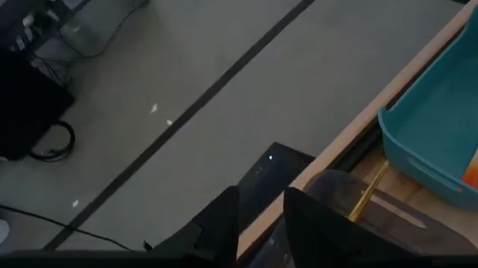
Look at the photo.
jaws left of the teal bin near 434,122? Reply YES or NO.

YES

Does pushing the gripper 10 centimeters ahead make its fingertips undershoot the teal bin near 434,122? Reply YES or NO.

YES

